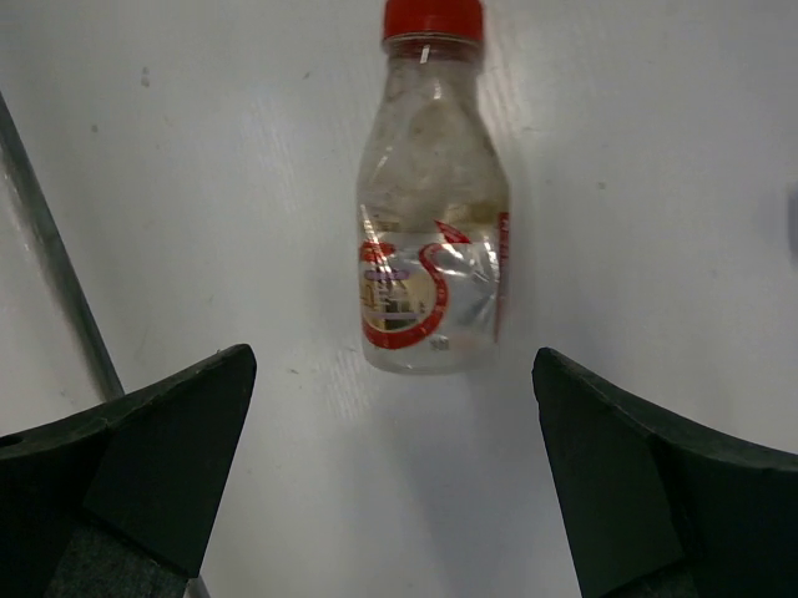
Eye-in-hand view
[request] how far do the fingers have to go forward to get to the bottle at 433,189
No need to be exact.
[reply] ~3 inches
[request] Do we move right or left to line up with the bottle at 433,189?
[reply] right
